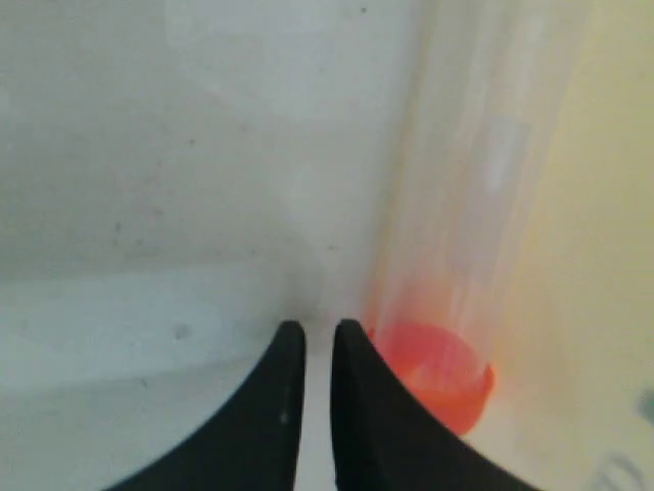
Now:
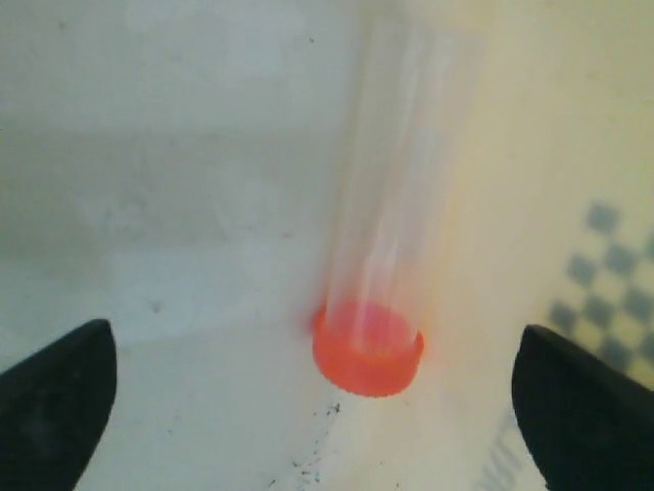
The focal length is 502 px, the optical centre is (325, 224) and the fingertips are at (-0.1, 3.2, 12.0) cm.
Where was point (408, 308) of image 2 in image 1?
[474, 335]
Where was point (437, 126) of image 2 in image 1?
[519, 115]
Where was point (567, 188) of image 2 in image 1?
out of view
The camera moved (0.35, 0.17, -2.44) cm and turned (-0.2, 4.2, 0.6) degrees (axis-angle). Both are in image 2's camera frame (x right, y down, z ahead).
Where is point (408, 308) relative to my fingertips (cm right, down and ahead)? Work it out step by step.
Same point in image 1: (474, 335)
Lens distortion: small
Without the rotation = (474, 335) rotated by (0.2, -4.2, -0.6) degrees = (436, 330)
Shift in x = 436 − 408 = 28 px
Pixels from centre = 436 − 325 = 111 px
Depth = (focal length × move right − pixels from centre × move ahead) / shift = (502 × 0.35 − 111 × (-2.44)) / 28 = (175.7 − (-270.84)) / 28 = 446.54 / 28 = 15.9 cm
Right of the camera = (x − centre x) × depth / focal length = (408 − 325) × 15.9 / 502 = 2.6 cm
Down from the camera = (y − centre y) × depth / focal length = (308 − 224) × 15.9 / 502 = 2.7 cm
Offset = (right, down, depth) − fingertips = (2.6, 2.7, 15.9) − (-0.1, 3.2, 12.0) = (2.7, -0.5, 3.9) cm
Is that point where the fingertips would close? no
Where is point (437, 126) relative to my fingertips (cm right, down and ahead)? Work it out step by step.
Same point in image 1: (519, 115)
Lens distortion: small
Without the rotation = (519, 115) rotated by (0.2, -4.2, -0.6) degrees = (477, 114)
Shift in x = 477 − 437 = 40 px
Pixels from centre = 477 − 325 = 152 px
Depth = (focal length × move right − pixels from centre × move ahead) / shift = (502 × 0.35 − 152 × (-2.44)) / 40 = (175.7 − (-370.88)) / 40 = 546.58 / 40 = 13.7 cm
Right of the camera = (x − centre x) × depth / focal length = (437 − 325) × 13.7 / 502 = 3.1 cm
Down from the camera = (y − centre y) × depth / focal length = (126 − 224) × 13.7 / 502 = -2.7 cm
Offset = (right, down, depth) − fingertips = (3.1, -2.7, 13.7) − (-0.1, 3.2, 12.0) = (3.2, -5.9, 1.7) cm
Is that point where the fingertips would close? no
